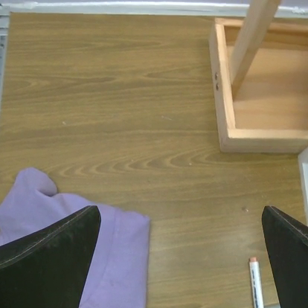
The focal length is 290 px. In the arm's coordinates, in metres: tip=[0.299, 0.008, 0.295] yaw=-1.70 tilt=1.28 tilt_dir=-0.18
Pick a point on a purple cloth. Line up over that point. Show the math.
Purple cloth: pixel (109, 277)
Where the gripper would land: (159, 268)
Error right in the image ~ -0.062 m
Error up in the image ~ -0.014 m
Image right, in the arm's axes = (cos(yaw), sin(yaw)) = (cos(-1.70), sin(-1.70)) = (-0.129, -0.992)
Image up, in the arm's axes = (-sin(yaw), cos(yaw)) = (0.992, -0.129)
Move = error right * image right + error up * image up = -0.062 * (-0.129, -0.992) + (-0.014) * (0.992, -0.129) = (-0.006, 0.063) m
Goal = tip + move = (0.299, 0.008) + (-0.006, 0.063) = (0.293, 0.071) m
Length of the move = sqrt((-0.006)**2 + 0.063**2) = 0.063 m
Already lined up (within 0.02 m)? 0.063 >= 0.02, so no
